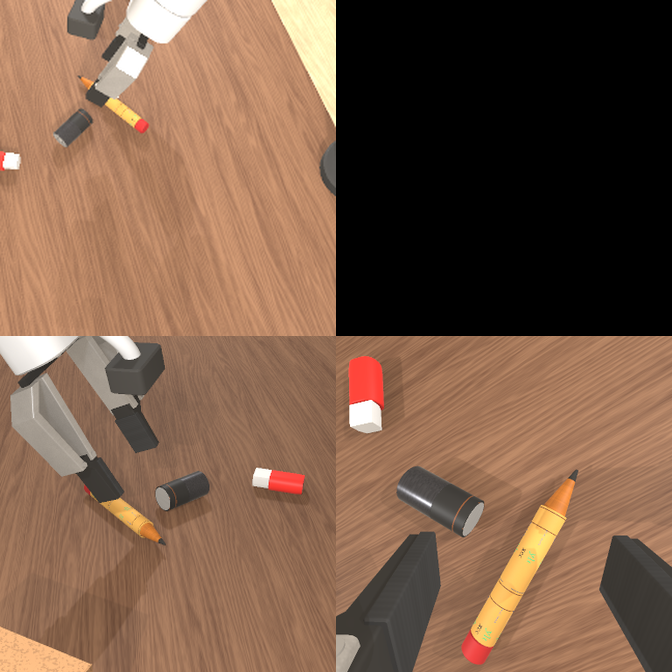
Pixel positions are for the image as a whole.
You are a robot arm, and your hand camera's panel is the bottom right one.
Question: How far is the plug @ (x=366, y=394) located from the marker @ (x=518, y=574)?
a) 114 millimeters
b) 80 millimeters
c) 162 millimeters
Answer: c)

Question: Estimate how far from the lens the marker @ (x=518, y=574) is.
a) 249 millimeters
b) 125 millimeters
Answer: b)

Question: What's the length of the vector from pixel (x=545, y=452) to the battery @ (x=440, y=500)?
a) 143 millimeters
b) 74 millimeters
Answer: b)

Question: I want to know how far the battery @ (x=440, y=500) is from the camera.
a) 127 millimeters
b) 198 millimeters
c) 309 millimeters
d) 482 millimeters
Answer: a)

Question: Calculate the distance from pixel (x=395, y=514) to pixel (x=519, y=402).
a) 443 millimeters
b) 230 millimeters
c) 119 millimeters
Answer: c)

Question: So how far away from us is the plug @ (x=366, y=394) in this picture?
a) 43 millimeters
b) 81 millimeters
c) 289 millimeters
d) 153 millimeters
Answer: d)

